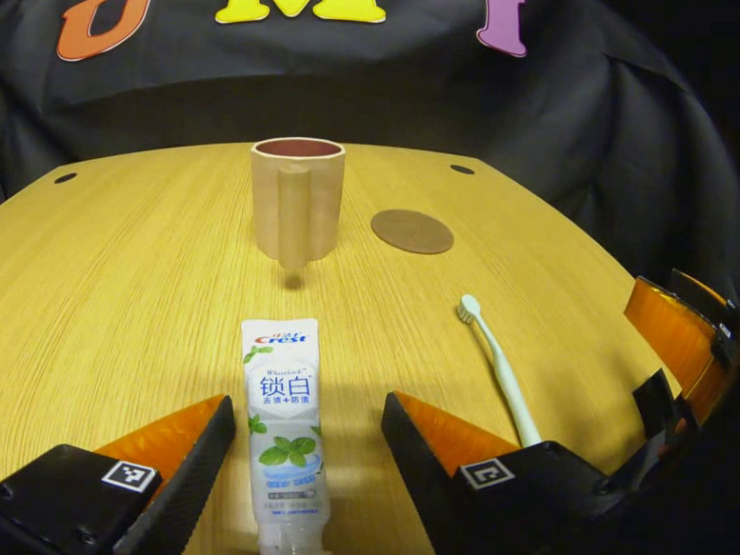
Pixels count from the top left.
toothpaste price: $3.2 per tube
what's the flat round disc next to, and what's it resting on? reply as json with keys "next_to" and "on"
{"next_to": "mug", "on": "table"}

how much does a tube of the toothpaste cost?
$3.2

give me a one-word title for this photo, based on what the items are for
toothbrushing

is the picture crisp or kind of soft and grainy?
a bit soft and grainy

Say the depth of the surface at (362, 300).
22.7 centimeters.

